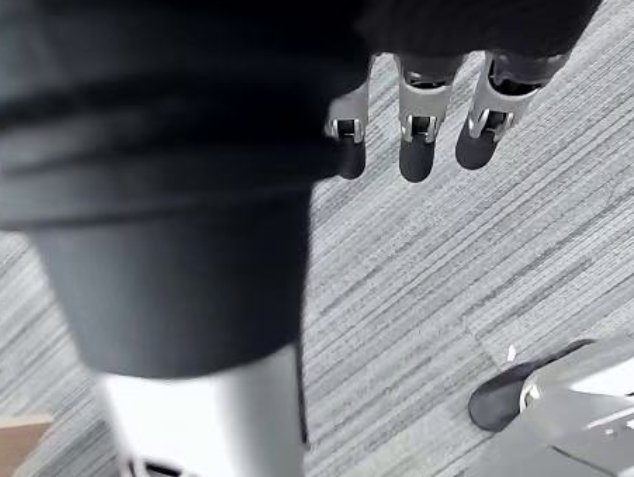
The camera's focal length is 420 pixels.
**What's the distance from my viewpoint to point (338, 338)?
(a) 61.5 centimetres
(b) 130.8 centimetres**
(a) 61.5 centimetres

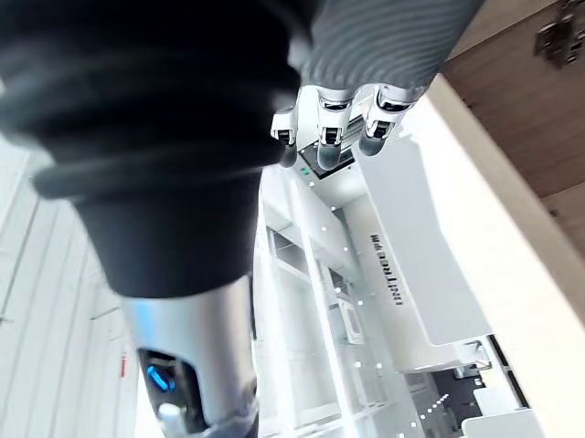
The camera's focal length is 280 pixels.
**What's the distance from my viewpoint to point (500, 235)?
(a) 9.5 centimetres
(b) 38.8 centimetres
(c) 19.2 centimetres**
(c) 19.2 centimetres

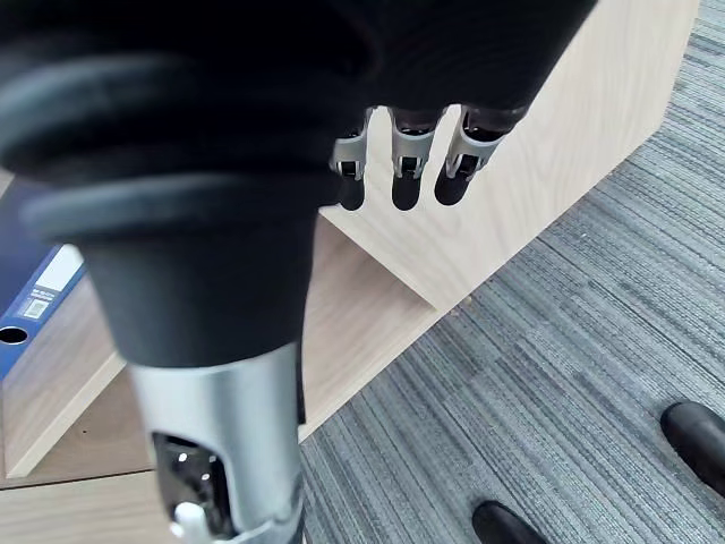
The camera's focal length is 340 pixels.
**What's the distance from my viewpoint to point (613, 265)?
(a) 53.6 centimetres
(b) 27.9 centimetres**
(a) 53.6 centimetres

